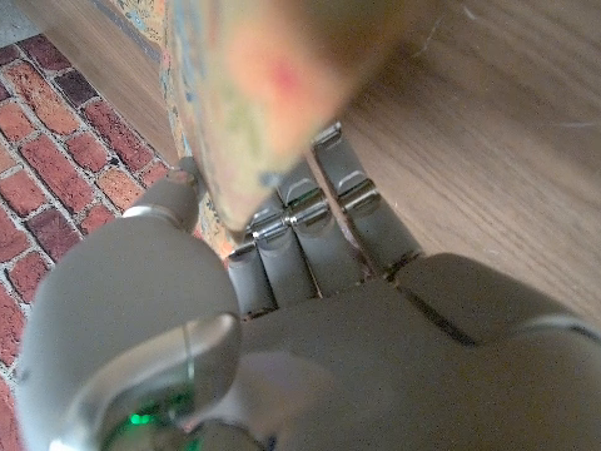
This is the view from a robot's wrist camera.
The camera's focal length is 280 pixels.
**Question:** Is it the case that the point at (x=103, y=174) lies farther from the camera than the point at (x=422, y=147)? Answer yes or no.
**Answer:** Yes

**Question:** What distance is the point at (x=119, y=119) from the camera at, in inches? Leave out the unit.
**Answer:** 22

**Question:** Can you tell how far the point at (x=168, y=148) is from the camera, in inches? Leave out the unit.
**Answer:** 20

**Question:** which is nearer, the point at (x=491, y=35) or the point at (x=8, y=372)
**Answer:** point at (x=491, y=35)

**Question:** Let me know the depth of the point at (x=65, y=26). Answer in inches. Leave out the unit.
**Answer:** 18

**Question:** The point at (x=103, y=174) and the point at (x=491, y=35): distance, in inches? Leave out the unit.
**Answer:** 24

